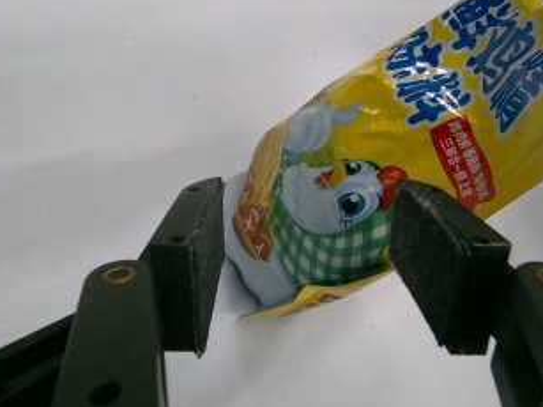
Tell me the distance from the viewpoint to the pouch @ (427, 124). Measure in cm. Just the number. 12.9
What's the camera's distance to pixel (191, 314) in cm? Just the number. 7.9
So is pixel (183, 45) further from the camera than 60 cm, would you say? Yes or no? No
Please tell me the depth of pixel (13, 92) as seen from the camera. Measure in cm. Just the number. 17.3
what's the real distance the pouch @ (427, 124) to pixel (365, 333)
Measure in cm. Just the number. 13.9
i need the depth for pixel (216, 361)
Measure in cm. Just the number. 17.2
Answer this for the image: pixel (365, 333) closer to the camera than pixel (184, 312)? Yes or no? No
